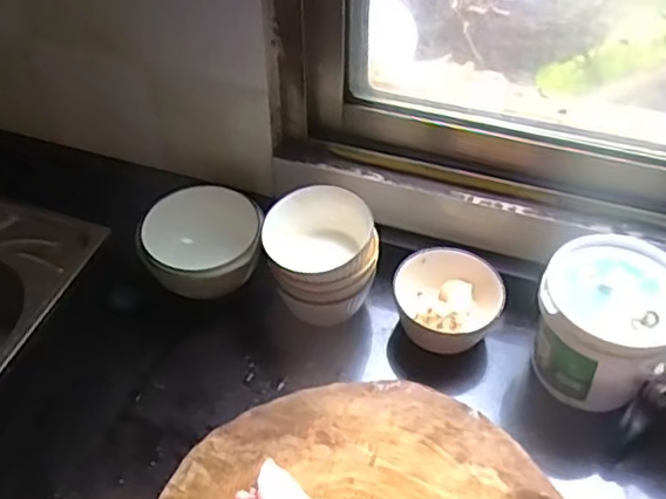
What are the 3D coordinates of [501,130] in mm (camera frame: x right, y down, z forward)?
(173, -123, 717)

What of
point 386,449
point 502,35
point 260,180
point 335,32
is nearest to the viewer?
point 386,449

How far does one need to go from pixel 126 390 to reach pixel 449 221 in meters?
0.375

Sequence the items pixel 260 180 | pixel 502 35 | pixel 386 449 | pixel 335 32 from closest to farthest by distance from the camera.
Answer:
pixel 386 449, pixel 335 32, pixel 260 180, pixel 502 35

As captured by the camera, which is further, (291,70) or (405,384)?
(291,70)

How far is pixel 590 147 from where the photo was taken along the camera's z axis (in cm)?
69.8

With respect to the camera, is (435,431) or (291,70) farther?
(291,70)

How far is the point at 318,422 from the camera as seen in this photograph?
576 millimetres

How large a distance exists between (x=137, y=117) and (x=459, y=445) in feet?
1.725

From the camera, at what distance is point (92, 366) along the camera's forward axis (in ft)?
2.374

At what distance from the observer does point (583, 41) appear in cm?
96.6

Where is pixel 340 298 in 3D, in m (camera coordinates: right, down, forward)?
(0.007, 0.049, 0.693)

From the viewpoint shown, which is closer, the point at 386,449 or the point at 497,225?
the point at 386,449

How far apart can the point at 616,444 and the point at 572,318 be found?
0.189 metres

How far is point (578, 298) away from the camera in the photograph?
2.005ft

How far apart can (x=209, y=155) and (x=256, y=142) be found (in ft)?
0.191

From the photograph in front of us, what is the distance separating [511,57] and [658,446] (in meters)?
0.556

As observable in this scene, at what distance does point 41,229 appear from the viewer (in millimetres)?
863

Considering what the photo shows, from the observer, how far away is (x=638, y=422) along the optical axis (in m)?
0.691

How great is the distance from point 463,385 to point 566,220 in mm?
198

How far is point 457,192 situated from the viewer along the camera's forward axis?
2.351 ft

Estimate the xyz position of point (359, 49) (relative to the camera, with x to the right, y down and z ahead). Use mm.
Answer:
(27, -202, 702)

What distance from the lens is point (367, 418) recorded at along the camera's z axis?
22.75 inches
